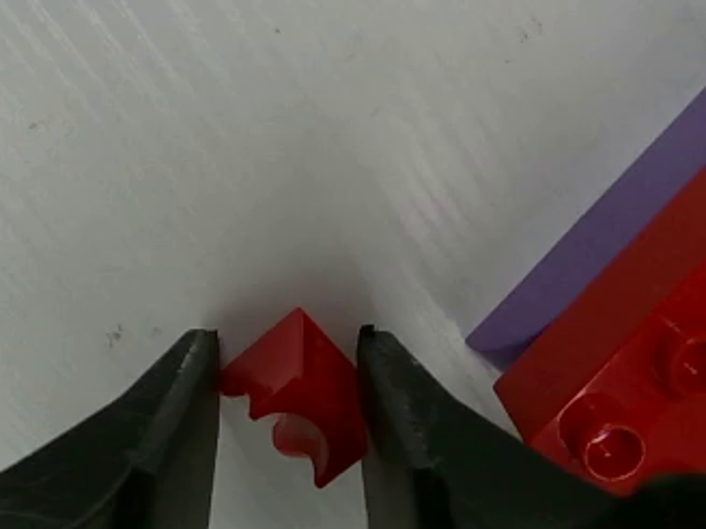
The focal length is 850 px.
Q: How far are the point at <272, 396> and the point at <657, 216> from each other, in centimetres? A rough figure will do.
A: 6 centimeters
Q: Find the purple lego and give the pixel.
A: <616, 235>
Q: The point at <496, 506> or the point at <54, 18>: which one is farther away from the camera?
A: The point at <54, 18>
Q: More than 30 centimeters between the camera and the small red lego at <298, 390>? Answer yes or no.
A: No
